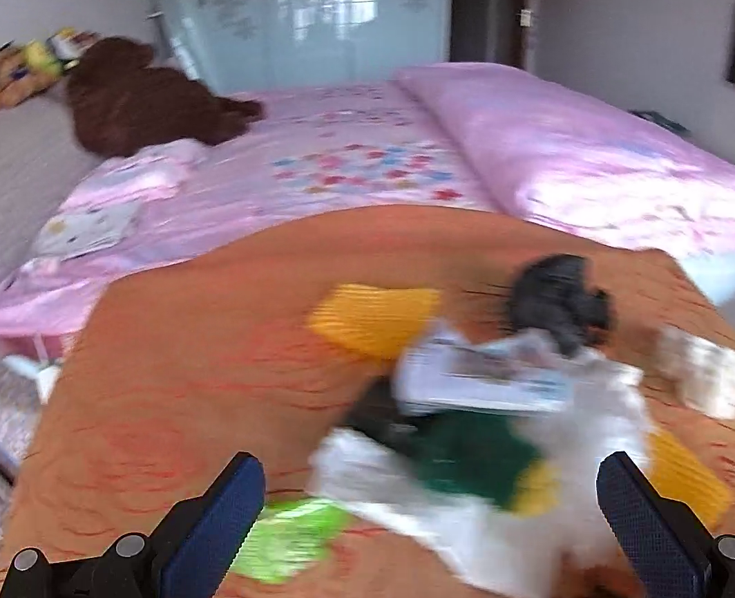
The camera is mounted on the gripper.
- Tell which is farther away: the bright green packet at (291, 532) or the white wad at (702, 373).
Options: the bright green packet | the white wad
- the white wad
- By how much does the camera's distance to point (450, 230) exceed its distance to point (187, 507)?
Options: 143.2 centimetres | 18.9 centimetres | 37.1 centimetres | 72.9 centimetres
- 37.1 centimetres
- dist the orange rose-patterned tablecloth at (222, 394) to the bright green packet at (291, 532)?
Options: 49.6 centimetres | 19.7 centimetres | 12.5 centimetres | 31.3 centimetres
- 12.5 centimetres
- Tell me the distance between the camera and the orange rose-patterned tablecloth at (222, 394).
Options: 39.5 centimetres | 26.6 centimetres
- 26.6 centimetres
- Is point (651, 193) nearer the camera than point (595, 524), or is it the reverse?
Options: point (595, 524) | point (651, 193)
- point (595, 524)
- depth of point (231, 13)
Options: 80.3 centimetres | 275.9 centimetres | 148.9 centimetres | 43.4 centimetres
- 275.9 centimetres
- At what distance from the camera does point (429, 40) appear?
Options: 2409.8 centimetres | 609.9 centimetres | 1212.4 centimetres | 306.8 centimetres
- 306.8 centimetres
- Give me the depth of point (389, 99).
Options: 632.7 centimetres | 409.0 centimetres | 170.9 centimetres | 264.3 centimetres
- 170.9 centimetres
